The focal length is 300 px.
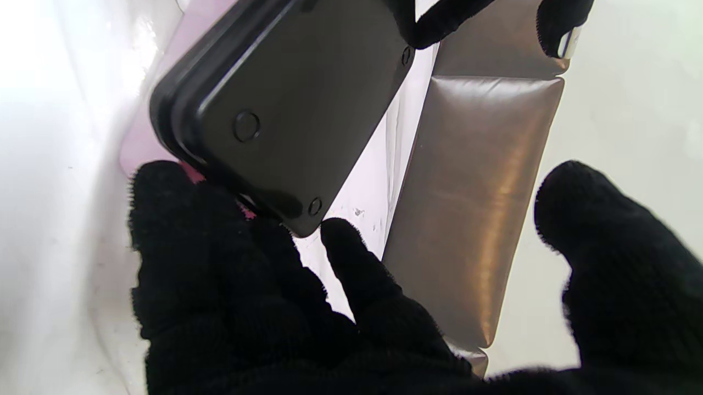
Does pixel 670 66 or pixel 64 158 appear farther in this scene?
pixel 670 66

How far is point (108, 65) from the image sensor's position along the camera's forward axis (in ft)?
0.495

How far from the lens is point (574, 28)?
133mm

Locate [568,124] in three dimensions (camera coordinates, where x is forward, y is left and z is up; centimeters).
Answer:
(40.7, -29.8, 10.2)

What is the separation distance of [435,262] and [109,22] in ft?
1.430

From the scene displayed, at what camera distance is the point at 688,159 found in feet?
1.102

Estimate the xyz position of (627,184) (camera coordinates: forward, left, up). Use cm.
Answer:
(36.4, -34.1, 1.8)

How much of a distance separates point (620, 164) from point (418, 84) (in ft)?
0.961

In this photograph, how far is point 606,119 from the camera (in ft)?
1.263

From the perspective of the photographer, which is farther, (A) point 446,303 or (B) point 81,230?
(A) point 446,303

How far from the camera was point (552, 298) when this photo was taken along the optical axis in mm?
378

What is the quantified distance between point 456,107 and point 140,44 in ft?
1.449

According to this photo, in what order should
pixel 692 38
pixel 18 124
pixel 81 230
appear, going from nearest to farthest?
1. pixel 18 124
2. pixel 81 230
3. pixel 692 38

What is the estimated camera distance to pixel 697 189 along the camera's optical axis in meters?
0.328

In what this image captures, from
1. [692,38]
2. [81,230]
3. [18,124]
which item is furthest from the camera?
[692,38]

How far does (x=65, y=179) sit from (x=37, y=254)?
0.038m

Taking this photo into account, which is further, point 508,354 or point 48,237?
point 508,354

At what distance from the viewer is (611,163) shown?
376mm

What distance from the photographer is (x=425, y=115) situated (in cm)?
51.6

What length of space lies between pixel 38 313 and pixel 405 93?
447 millimetres

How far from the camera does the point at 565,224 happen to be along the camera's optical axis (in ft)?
0.225

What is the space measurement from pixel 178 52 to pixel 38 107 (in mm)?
71

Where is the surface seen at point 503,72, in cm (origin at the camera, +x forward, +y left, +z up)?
(46.5, -23.9, 19.7)
